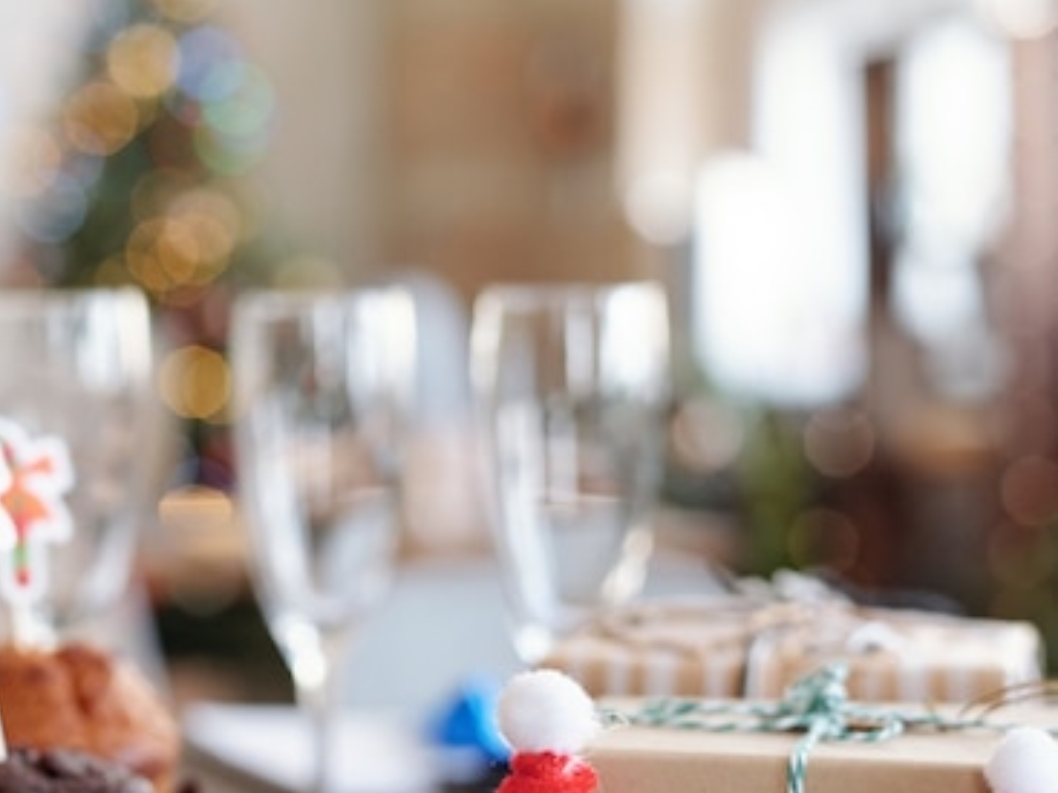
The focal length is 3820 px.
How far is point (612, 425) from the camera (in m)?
1.240
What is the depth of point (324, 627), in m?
1.283
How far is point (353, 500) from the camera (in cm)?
125.5
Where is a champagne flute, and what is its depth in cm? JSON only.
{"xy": [324, 532], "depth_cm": 126.4}
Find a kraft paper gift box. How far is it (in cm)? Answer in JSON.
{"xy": [797, 650], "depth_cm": 100.4}
